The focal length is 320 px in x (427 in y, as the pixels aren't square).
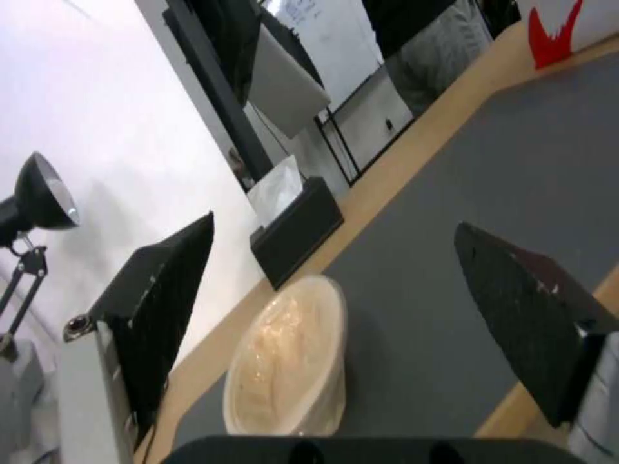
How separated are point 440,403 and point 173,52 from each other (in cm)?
290.9

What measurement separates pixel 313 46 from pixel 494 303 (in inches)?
117.56

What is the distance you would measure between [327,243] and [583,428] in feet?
2.001

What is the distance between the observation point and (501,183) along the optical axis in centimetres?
40.2

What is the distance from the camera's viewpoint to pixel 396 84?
1352mm

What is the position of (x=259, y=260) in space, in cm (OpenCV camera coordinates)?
(-10.6, 4.2, 67.3)

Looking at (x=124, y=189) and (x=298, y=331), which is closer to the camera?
(x=298, y=331)

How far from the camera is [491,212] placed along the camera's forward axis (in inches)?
14.79

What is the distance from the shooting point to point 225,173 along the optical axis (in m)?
0.802

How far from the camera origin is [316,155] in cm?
297.3

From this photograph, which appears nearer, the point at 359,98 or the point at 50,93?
the point at 50,93

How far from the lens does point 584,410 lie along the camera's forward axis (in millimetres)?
73

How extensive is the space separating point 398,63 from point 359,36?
1.834 m

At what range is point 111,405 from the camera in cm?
6.1

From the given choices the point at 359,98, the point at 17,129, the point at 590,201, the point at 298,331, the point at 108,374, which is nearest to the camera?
the point at 108,374

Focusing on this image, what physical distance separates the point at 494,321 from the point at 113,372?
0.362 ft

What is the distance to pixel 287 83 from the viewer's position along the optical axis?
6.191ft

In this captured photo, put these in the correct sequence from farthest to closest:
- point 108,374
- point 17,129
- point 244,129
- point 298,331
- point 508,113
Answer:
1. point 244,129
2. point 17,129
3. point 508,113
4. point 298,331
5. point 108,374

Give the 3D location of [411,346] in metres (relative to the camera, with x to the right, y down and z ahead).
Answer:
(0.104, 0.085, 0.317)

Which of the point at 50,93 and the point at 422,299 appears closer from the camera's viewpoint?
the point at 422,299

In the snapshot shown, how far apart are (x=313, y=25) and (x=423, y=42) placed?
191.7 centimetres

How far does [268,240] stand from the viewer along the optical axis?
67.3 cm

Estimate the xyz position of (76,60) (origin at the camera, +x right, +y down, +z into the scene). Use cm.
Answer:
(-52.7, -29.5, 70.1)
